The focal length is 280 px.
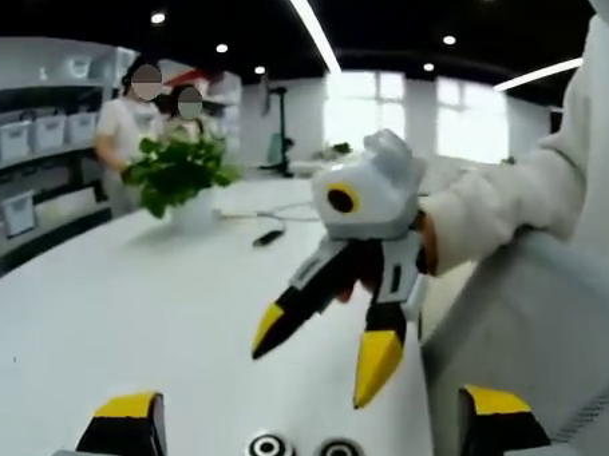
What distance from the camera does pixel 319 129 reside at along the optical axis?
180.33 inches

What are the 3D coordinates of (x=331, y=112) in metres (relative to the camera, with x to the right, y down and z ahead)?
(0.442, -1.958, 4.525)

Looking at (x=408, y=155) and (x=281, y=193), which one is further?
(x=281, y=193)

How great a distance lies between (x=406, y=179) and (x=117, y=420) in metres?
0.227

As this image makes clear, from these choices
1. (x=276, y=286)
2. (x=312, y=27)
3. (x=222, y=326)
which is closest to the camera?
(x=222, y=326)

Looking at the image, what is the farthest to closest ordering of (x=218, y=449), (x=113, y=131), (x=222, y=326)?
1. (x=113, y=131)
2. (x=222, y=326)
3. (x=218, y=449)

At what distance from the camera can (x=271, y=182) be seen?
1.801 meters

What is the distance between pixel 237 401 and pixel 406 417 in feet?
0.565

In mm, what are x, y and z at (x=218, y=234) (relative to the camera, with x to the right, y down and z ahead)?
(-246, 16, 792)

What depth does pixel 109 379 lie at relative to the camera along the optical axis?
253 mm

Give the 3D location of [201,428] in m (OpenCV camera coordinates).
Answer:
(-0.101, 0.188, 0.208)

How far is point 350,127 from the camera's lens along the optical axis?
14.651 ft

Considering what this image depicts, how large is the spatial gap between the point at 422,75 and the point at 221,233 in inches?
190.08

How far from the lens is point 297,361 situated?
30.6cm

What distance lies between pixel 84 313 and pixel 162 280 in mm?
179

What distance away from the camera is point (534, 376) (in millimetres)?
159

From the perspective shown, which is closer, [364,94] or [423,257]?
[423,257]

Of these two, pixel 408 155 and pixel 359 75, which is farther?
pixel 359 75

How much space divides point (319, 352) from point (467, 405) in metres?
0.259

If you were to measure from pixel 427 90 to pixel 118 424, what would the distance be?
5253 mm

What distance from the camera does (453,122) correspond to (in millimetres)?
4150

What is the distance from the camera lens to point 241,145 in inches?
174.30

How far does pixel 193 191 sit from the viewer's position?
0.763 meters
